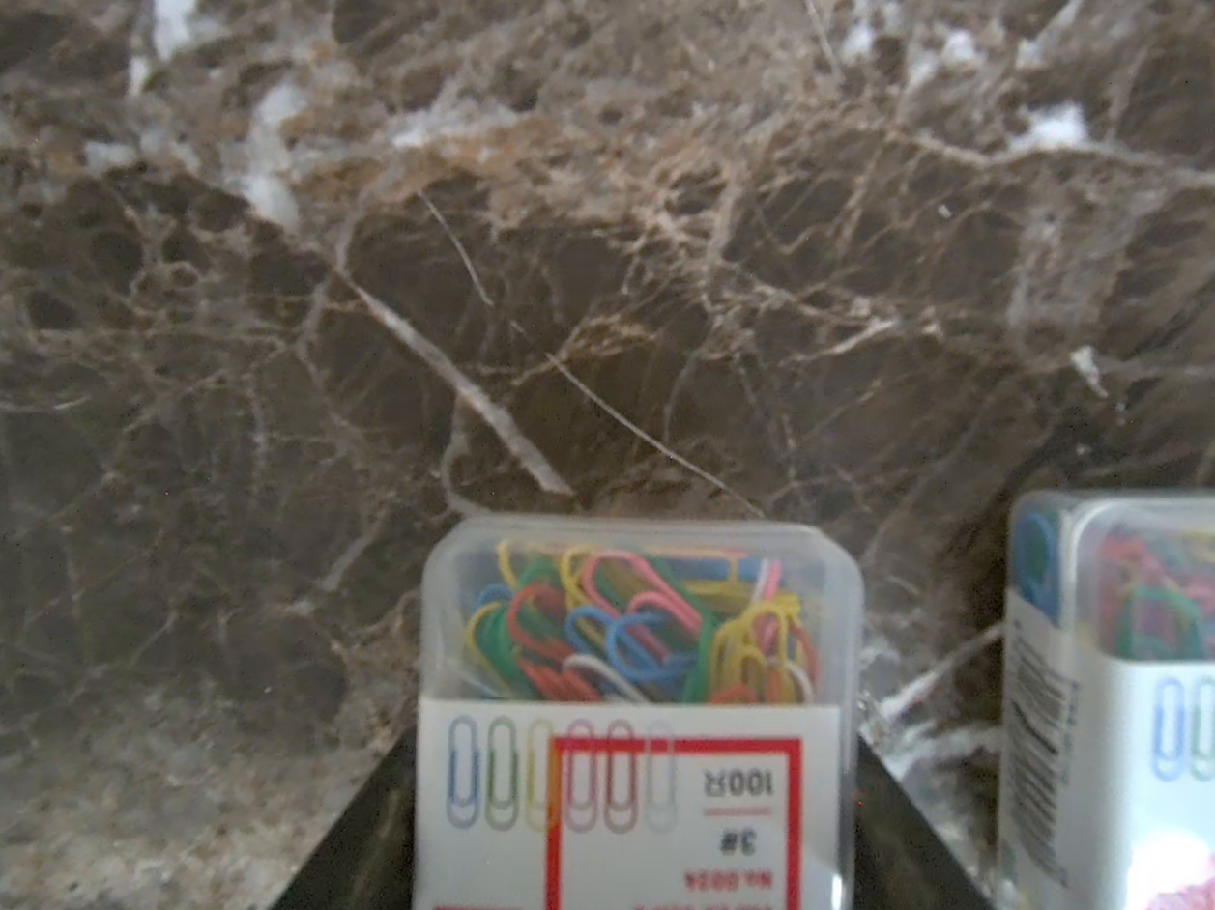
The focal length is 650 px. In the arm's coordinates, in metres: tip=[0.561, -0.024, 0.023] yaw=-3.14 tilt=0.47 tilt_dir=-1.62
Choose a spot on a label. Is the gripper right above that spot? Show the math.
Label: at (629, 836)
Spot straight below the gripper: (626, 761)
Error right in the picture ≈ 0.000 m
Error up in the picture ≈ 0.004 m
Picture right, in the arm's axes = (cos(yaw), sin(yaw)) = (cos(-3.14), sin(-3.14)) = (-1.000, -0.002)
Picture up, in the arm's axes = (-sin(yaw), cos(yaw)) = (0.002, -1.000)
Move = error right · picture right + error up · picture up = 0.000 · (-1.000, -0.002) + 0.004 · (0.002, -1.000) = (0.000, -0.004) m
New position = tip + move = (0.561, -0.024) + (0.000, -0.004) = (0.561, -0.028) m
Distance to move = √(0.000² + (-0.004)²) = 0.004 m
Lined up (within 0.02 m)? 0.004 < 0.02, so yes
